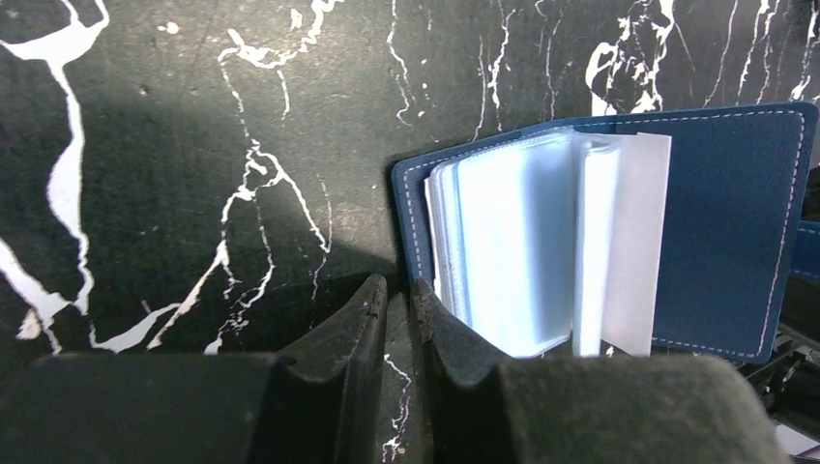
Input: How far away along the pointing direction is the wallet located at (x=736, y=231) from the gripper fingertips (m)? Reply in plain English.
Output: The along-axis distance from the fingertips to the wallet located at (x=736, y=231) works out to 0.015m.
Input: Camera view: the wallet located at (x=736, y=231) left or right of the gripper? Reply in plain English.
Output: To line up with the wallet located at (x=736, y=231), the gripper must shift right.
